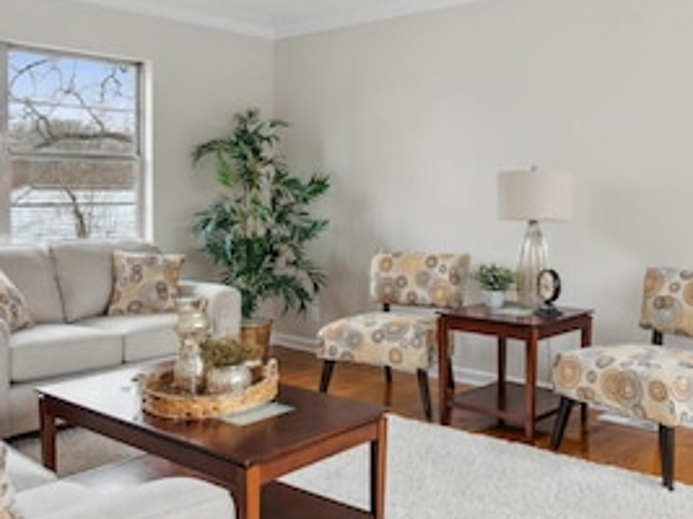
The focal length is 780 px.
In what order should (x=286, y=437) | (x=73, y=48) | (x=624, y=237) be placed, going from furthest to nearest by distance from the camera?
(x=73, y=48) > (x=624, y=237) > (x=286, y=437)

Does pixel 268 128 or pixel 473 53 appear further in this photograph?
pixel 268 128

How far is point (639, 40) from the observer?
387 centimetres

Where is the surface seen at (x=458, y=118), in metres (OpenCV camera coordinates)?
(0.71, -0.90, 4.78)

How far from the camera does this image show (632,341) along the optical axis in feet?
13.3

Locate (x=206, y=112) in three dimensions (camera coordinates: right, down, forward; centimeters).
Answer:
(-97, -105, 556)

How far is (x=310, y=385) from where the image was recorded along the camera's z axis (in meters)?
4.77

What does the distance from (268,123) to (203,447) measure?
3.75 meters

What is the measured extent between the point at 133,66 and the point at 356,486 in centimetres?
343

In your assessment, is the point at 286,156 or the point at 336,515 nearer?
the point at 336,515

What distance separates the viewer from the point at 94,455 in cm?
356

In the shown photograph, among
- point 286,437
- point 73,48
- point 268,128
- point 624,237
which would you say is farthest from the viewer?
point 268,128

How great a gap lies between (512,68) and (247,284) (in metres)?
2.25

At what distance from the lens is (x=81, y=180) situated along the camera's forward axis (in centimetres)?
516

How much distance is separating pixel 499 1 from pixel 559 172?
4.17 feet

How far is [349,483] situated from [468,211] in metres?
2.16

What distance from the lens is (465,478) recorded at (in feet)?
10.4

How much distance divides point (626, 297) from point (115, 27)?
3573 millimetres

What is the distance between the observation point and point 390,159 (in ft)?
17.1

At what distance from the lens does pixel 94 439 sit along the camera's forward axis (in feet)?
12.3

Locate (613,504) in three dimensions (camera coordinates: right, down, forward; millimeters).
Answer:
(1008, 910, 2888)

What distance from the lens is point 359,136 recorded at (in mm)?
5391

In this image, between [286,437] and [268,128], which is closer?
[286,437]
